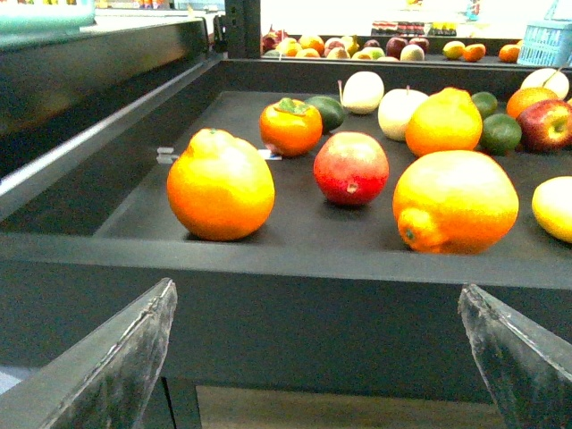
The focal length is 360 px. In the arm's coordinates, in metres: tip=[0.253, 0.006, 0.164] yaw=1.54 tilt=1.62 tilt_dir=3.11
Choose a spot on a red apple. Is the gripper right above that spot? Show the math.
Red apple: pixel (350, 163)
Spot straight below the gripper: (306, 400)
Gap right in the picture: about 0.056 m
Gap up in the picture: about 0.243 m
Picture right, in the arm's axes = (cos(yaw), sin(yaw)) = (cos(1.54), sin(1.54)) = (0.031, 1.000)
Picture up, in the arm's axes = (-sin(yaw), cos(yaw)) = (-1.000, 0.031)
Move = gap right * picture right + gap up * picture up = 0.056 * (0.031, 1.000) + 0.243 * (-1.000, 0.031) = (-0.241, 0.064) m
Target = tip + move = (0.253, 0.006) + (-0.241, 0.064) = (0.012, 0.070) m
Length of the move = sqrt((-0.241)^2 + 0.064^2) = 0.249 m
Lined up (within 0.02 m)? 0.249 >= 0.02, so no
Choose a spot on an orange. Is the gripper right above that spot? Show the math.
Orange: pixel (456, 198)
Spot straight below the gripper: (306, 400)
Gap right in the picture: about 0.114 m
Gap up in the picture: about 0.148 m
Picture right, in the arm's axes = (cos(yaw), sin(yaw)) = (cos(1.54), sin(1.54)) = (0.031, 1.000)
Picture up, in the arm's axes = (-sin(yaw), cos(yaw)) = (-1.000, 0.031)
Move = gap right * picture right + gap up * picture up = 0.114 * (0.031, 1.000) + 0.148 * (-1.000, 0.031) = (-0.144, 0.119) m
Target = tip + move = (0.253, 0.006) + (-0.144, 0.119) = (0.109, 0.125) m
Length of the move = sqrt((-0.144)^2 + 0.119^2) = 0.187 m
Lined up (within 0.02 m)? 0.187 >= 0.02, so no
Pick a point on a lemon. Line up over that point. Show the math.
Lemon: pixel (552, 194)
Spot straight below the gripper: (306, 400)
Gap right in the picture: about 0.226 m
Gap up in the picture: about 0.201 m
Picture right, in the arm's axes = (cos(yaw), sin(yaw)) = (cos(1.54), sin(1.54)) = (0.031, 1.000)
Picture up, in the arm's axes = (-sin(yaw), cos(yaw)) = (-1.000, 0.031)
Move = gap right * picture right + gap up * picture up = 0.226 * (0.031, 1.000) + 0.201 * (-1.000, 0.031) = (-0.194, 0.232) m
Target = tip + move = (0.253, 0.006) + (-0.194, 0.232) = (0.059, 0.238) m
Length of the move = sqrt((-0.194)^2 + 0.232^2) = 0.302 m
Lined up before moving (within 0.02 m)? 0.302 >= 0.02, so no
